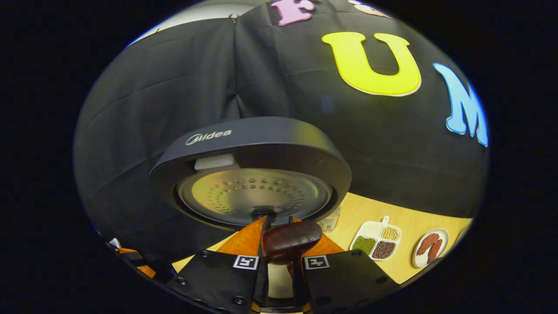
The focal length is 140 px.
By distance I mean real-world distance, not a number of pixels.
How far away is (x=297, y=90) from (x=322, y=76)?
0.12 m

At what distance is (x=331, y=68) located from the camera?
1.152 ft

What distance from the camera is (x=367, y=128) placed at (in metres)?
0.38

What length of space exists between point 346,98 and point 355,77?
0.09 m

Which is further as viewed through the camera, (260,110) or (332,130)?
(260,110)

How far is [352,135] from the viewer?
426mm

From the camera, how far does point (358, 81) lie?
0.32 meters

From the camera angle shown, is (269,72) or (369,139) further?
(269,72)

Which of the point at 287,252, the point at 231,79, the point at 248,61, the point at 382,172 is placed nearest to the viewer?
the point at 287,252

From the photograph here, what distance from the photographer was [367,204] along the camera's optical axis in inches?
17.11

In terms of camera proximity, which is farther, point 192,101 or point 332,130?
point 192,101

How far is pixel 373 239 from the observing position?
28.4 cm

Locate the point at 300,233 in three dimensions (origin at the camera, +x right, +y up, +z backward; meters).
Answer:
(0.011, -0.045, -0.066)

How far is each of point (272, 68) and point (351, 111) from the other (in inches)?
15.79

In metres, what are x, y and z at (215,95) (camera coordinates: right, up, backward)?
(-0.370, 0.420, -0.665)

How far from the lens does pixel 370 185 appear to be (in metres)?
0.46

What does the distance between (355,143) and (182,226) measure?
1.10 m

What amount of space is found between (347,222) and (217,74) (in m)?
1.03

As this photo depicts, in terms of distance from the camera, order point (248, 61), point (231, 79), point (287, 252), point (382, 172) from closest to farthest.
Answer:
1. point (287, 252)
2. point (382, 172)
3. point (248, 61)
4. point (231, 79)

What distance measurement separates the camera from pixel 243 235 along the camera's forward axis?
9.7 cm

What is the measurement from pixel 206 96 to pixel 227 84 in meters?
0.15

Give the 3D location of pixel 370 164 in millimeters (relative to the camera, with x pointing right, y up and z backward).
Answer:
(328, -18, -428)

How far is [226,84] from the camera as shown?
681mm
